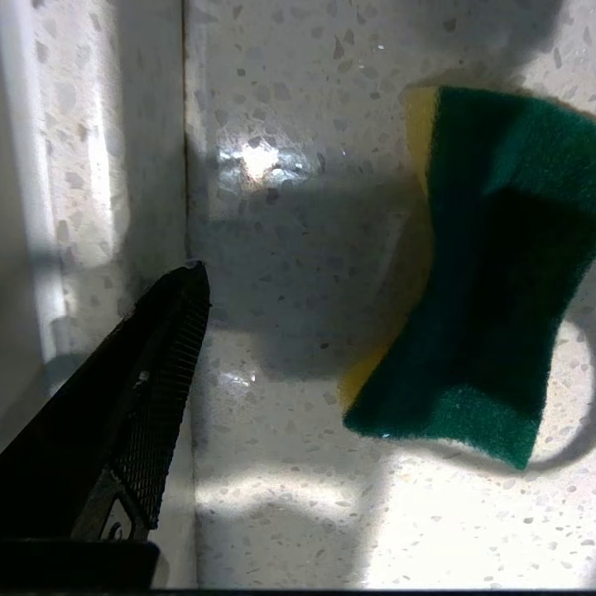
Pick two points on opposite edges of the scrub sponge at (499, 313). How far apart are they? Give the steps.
Real span ~ 8.4 cm
Opposite edges: (467, 445), (551, 102)
Span in the image = sqrt((551 - 467)**2 + (445 - 102)**2) = 353 px
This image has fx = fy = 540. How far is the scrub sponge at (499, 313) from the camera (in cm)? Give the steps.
Depth = focal length * real span / span in the image = 540 * 8.4 / 353 = 12.8 cm
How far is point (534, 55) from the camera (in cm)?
12.4
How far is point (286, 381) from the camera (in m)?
0.153
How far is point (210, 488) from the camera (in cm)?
16.7
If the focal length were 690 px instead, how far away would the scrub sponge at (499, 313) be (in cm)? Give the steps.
Depth = focal length * real span / span in the image = 690 * 8.4 / 353 = 16.4 cm
